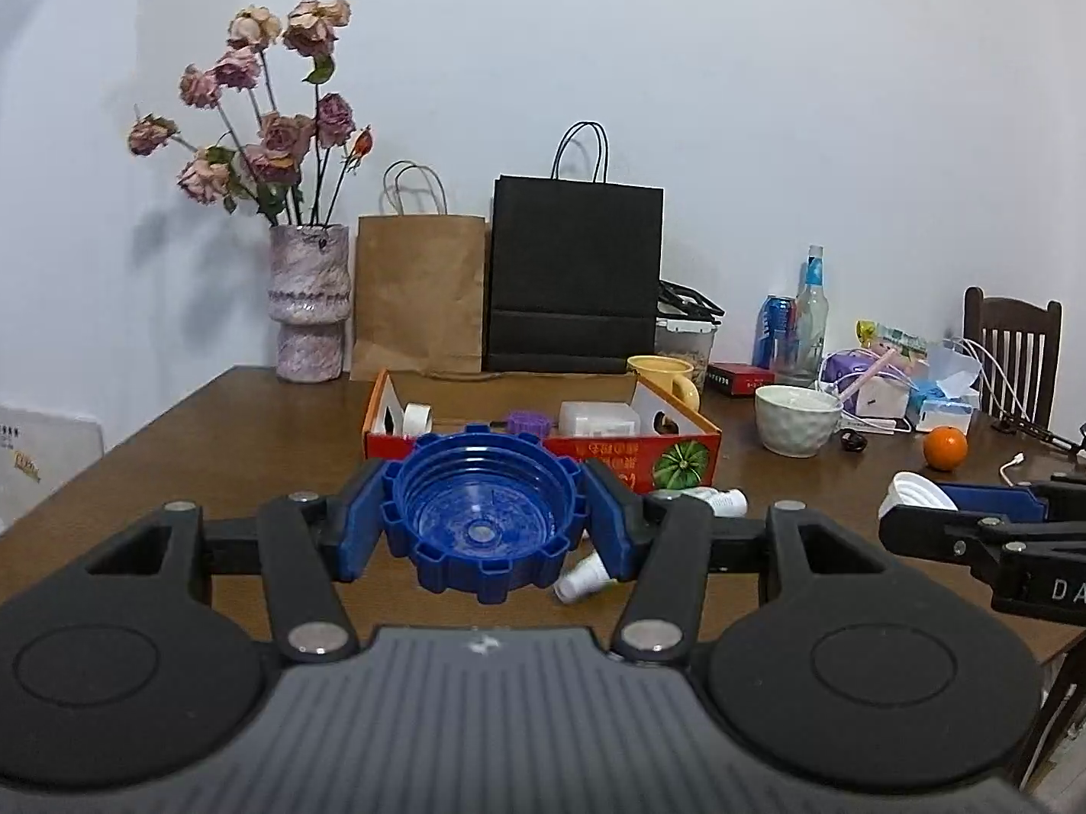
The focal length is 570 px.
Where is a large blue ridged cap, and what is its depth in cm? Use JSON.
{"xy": [481, 509], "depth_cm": 13.7}
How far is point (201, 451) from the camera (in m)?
0.557
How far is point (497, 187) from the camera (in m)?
0.820
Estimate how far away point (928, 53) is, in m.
0.865
